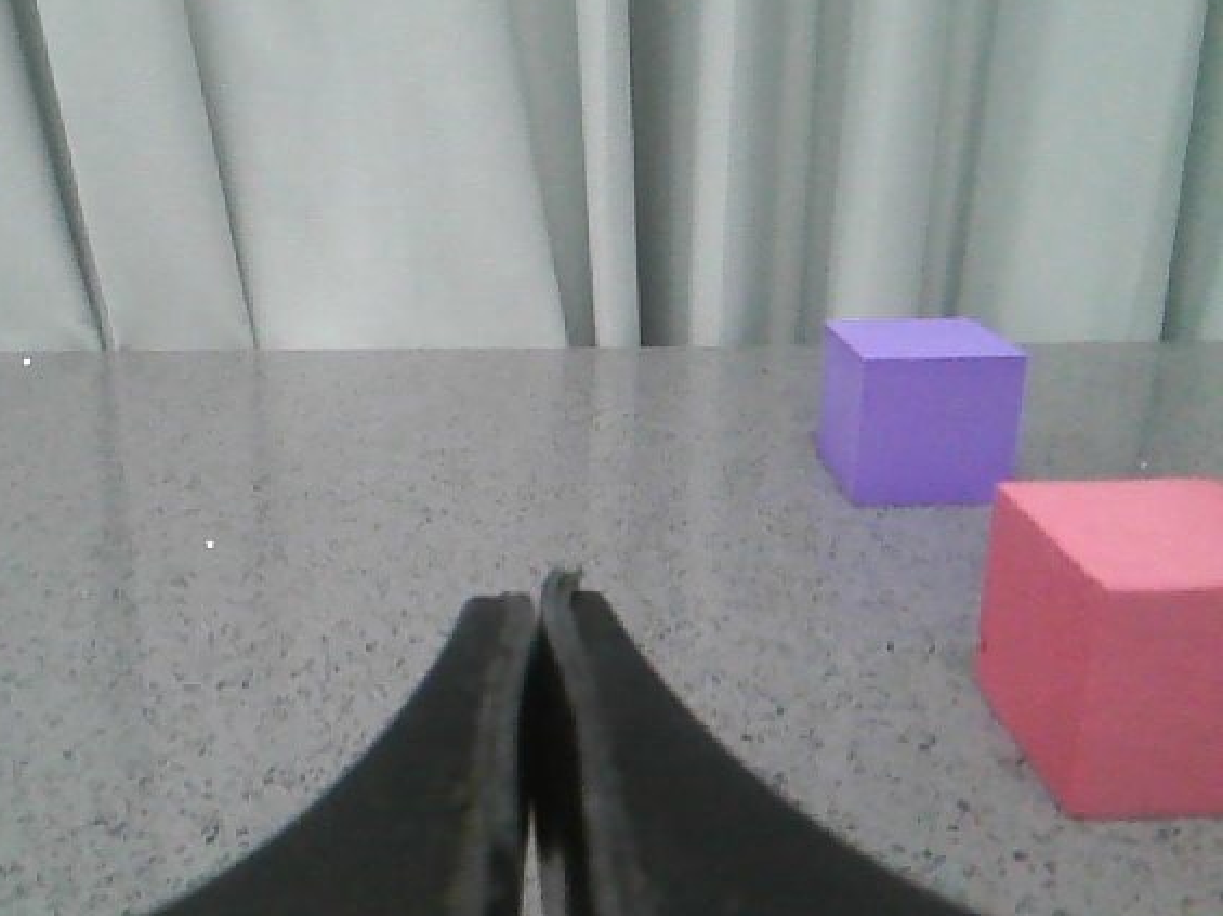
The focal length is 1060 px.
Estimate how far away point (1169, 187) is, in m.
0.604
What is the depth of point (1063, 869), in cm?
23.4
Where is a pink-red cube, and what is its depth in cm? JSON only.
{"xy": [1100, 655], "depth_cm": 23.6}
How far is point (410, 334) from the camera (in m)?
0.664
